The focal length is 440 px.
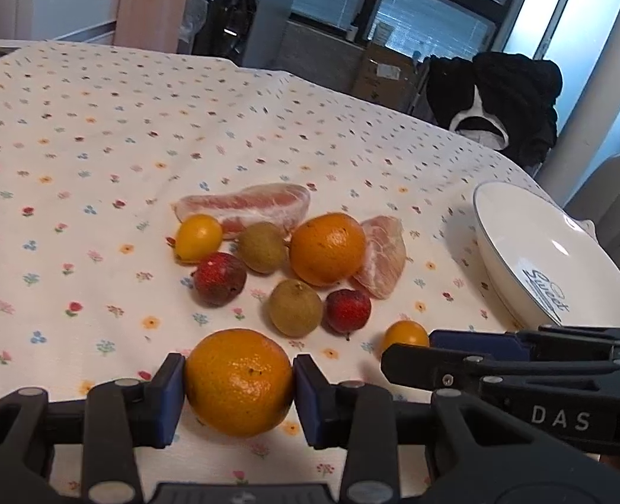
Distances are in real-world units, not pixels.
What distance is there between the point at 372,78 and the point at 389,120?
6.843ft

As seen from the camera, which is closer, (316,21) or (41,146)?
(41,146)

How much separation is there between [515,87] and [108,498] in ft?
4.454

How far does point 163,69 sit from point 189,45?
1200 mm

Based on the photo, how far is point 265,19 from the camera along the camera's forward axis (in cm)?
217.5

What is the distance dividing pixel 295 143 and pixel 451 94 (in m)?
0.975

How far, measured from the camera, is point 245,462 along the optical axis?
16.0 cm

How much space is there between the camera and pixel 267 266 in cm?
23.7

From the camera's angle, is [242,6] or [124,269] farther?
[242,6]

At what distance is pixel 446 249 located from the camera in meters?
0.327

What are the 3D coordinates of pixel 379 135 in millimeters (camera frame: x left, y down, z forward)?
(-79, -127, 471)

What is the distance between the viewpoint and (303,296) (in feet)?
0.701

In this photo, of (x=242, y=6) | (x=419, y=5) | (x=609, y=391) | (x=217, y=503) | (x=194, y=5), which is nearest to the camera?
(x=217, y=503)

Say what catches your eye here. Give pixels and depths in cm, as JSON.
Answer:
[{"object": "dimpled skin", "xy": [239, 381], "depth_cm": 13.0}, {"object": "flowered white tablecloth", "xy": [21, 196], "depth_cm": 22.0}]

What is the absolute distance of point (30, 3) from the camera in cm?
66.2

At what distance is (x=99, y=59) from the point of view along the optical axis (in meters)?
0.398

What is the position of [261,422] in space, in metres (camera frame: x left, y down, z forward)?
(0.014, 0.053, 0.129)

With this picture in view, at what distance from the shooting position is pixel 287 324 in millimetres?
210
